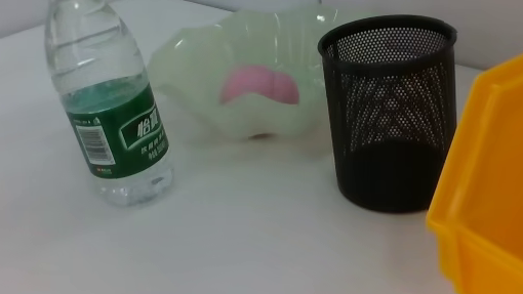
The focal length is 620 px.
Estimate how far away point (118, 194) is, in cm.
44.0
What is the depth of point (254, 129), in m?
0.484
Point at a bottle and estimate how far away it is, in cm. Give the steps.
Location: (99, 81)
Edges: (60, 96), (143, 62)
Apparent size = sqrt((143 - 60)^2 + (96 - 62)^2) = 90 px
Real size: about 6.0 cm
Distance = focal length * real size / apparent size = 620 * 6.0 / 90 = 41.3 cm
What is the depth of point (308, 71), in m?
0.594
